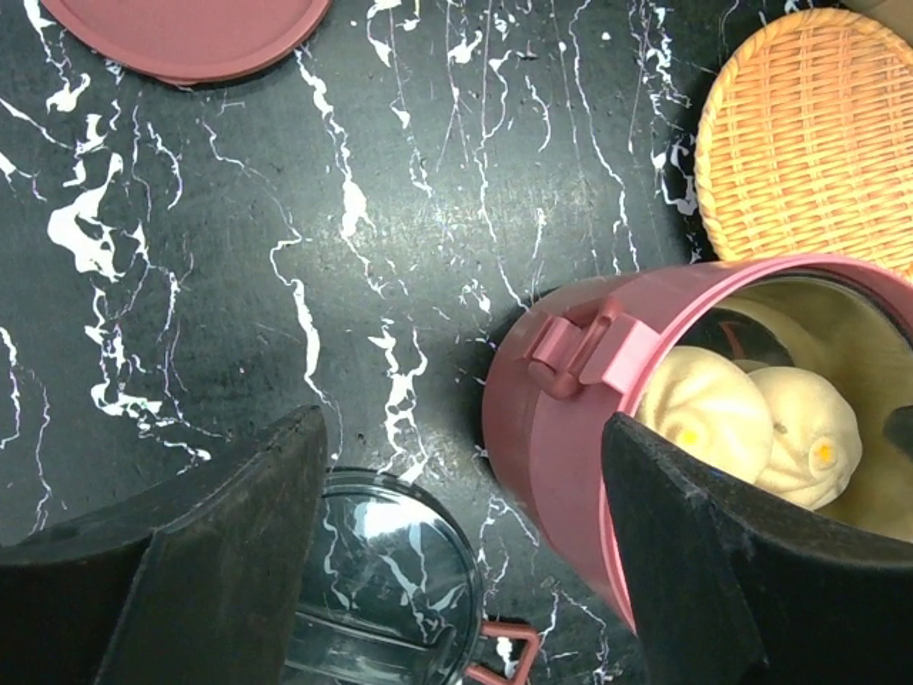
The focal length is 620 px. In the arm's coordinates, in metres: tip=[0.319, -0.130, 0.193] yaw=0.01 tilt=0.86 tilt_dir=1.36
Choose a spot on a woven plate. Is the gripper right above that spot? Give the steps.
Woven plate: at (823, 141)
Going straight down, the gripper lands at: (382, 366)
Offset right in the picture ≈ 0.259 m
Offset up in the picture ≈ 0.129 m
Picture right, in the arm's axes = (cos(yaw), sin(yaw)) = (cos(0.01), sin(0.01)) = (1.000, 0.010)
Picture up, in the arm's axes = (-sin(yaw), cos(yaw)) = (-0.010, 1.000)
Move = offset right · picture right + offset up · picture up = 0.259 · (1.000, 0.010) + 0.129 · (-0.010, 1.000) = (0.258, 0.132) m
Target = tip + move = (0.319, -0.130) + (0.258, 0.132) = (0.577, 0.002) m
Distance to move = √(0.258² + 0.132²) = 0.290 m
Lined up (within 0.02 m)? 0.290 ≥ 0.02, so no
